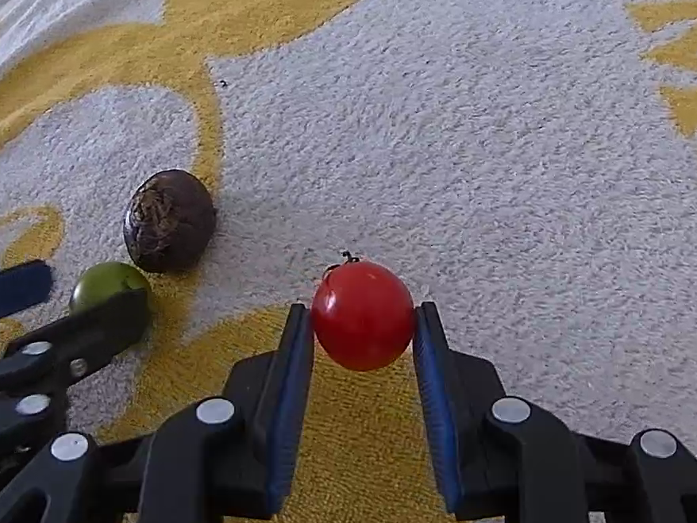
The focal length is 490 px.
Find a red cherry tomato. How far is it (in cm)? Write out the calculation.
Pixel: (360, 313)
Endpoints: (363, 260), (363, 370)
Span in the image = 370 - 260 = 110 px
Real span ≈ 2.7 cm
Depth = focal length · real span / span in the image = 490 · 2.7 / 110 = 12.0 cm
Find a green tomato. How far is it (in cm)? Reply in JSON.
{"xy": [105, 280], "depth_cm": 15.4}
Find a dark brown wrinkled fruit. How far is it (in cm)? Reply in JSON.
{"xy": [171, 219], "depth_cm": 16.7}
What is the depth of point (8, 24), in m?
0.373
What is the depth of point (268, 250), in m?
0.173
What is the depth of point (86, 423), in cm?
15.4
